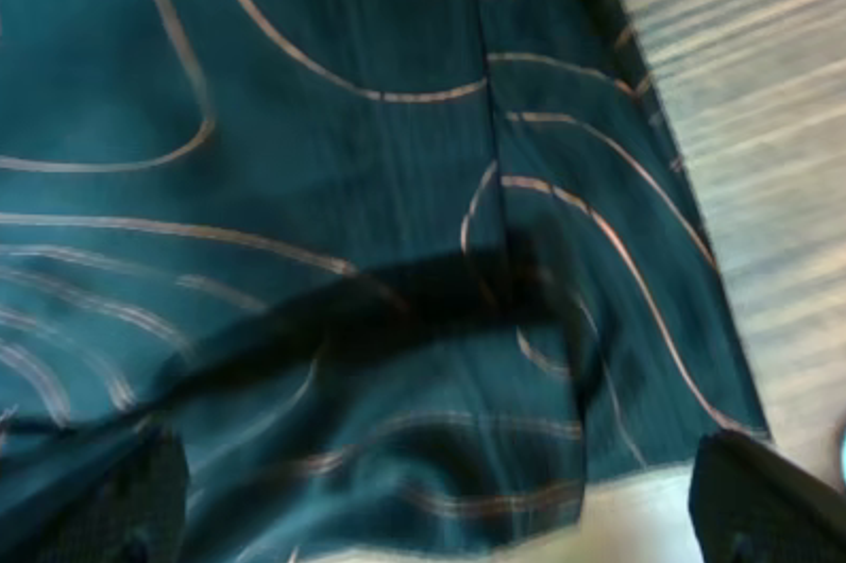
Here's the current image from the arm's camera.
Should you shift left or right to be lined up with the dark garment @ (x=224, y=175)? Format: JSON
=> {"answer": "left"}
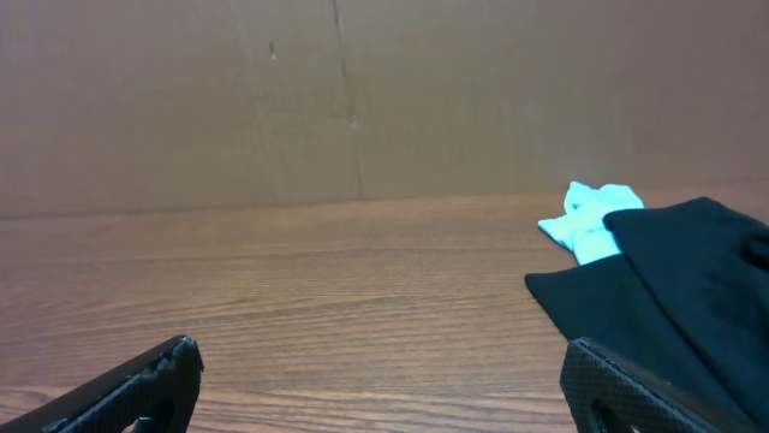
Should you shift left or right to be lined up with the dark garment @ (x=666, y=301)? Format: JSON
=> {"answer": "right"}
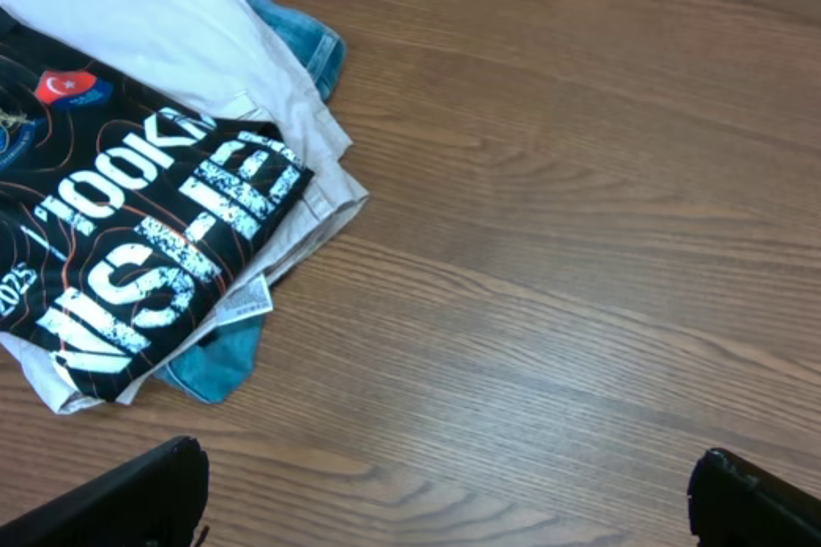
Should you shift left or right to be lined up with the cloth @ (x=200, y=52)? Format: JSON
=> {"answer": "left"}
